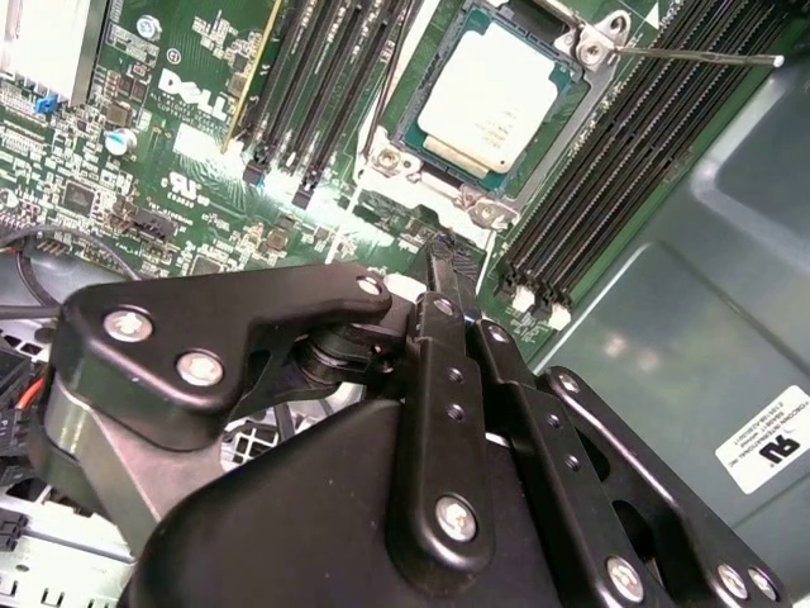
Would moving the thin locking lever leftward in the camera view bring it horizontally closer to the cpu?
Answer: yes
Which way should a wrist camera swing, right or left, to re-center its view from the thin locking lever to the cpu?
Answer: left
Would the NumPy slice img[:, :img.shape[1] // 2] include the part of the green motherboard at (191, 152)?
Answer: yes
